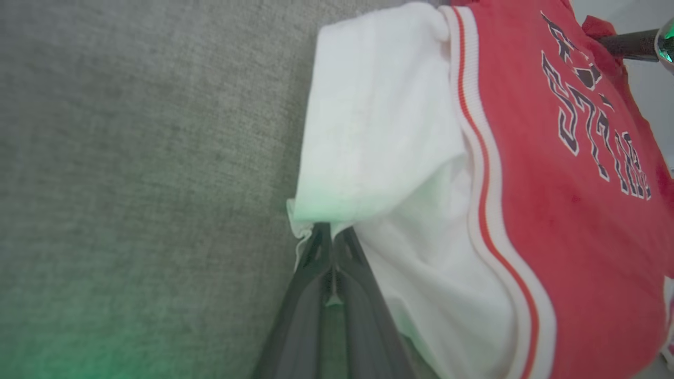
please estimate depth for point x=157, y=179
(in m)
0.063 m.
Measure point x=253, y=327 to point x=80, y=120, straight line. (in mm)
66 mm.
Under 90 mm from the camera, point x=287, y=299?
Yes.
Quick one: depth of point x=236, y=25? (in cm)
7.8 cm.
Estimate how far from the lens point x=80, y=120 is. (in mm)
59 mm.
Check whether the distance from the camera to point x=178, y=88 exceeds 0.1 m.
No.
